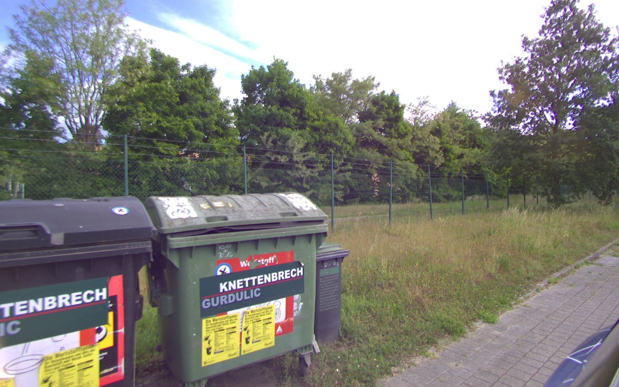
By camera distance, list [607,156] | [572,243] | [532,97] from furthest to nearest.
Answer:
[532,97] > [607,156] > [572,243]

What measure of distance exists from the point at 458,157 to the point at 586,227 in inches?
1390

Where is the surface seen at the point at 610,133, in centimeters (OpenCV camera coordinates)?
(1480, -284, 1742)

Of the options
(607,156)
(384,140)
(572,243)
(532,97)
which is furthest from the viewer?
(384,140)

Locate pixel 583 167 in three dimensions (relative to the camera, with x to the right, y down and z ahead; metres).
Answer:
(14.71, -1.34, 18.99)

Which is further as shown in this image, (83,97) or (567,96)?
(567,96)

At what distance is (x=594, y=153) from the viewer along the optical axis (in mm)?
21274

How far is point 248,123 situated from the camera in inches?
976

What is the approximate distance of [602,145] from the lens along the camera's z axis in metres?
18.4

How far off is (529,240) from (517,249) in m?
1.42

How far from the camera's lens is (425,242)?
8340 millimetres

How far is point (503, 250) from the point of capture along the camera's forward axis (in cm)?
730

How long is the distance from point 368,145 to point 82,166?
22920 mm

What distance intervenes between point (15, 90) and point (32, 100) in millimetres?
805

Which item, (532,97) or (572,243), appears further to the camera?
(532,97)

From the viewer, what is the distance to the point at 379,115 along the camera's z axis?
31100mm

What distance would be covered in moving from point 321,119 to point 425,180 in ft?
52.4

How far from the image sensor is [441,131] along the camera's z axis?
3848 centimetres

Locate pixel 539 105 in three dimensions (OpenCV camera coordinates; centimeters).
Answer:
(1221, -449, 1866)

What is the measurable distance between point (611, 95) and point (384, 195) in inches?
675

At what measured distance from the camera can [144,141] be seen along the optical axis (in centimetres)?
1950

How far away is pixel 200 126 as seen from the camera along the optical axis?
19.8 m
